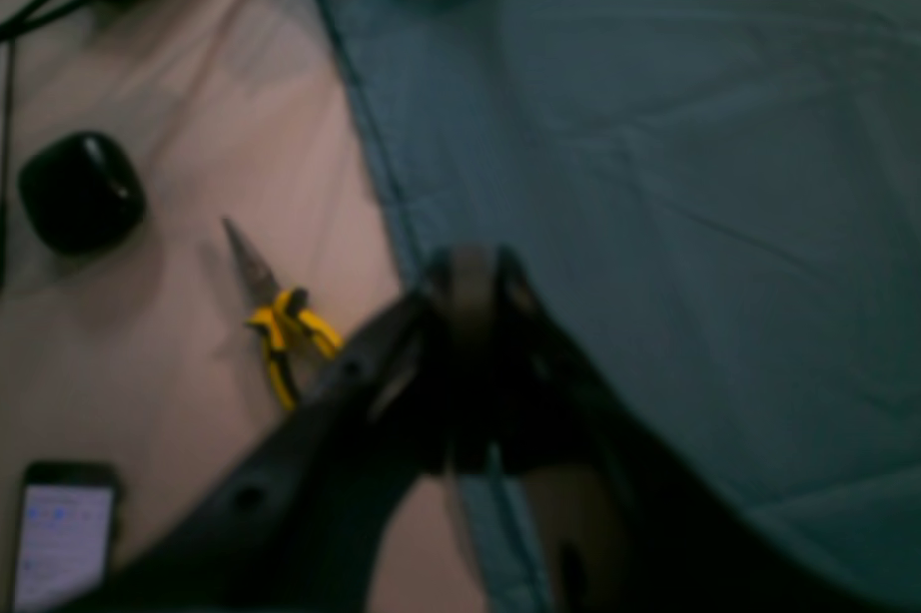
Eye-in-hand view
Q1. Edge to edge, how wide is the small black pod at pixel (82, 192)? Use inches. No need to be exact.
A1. 3 inches.

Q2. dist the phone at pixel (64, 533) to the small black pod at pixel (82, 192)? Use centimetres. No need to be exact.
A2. 24 centimetres.

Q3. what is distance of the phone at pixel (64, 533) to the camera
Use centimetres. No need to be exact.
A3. 38 centimetres.

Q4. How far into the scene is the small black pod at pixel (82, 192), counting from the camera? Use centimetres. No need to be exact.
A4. 37 centimetres.

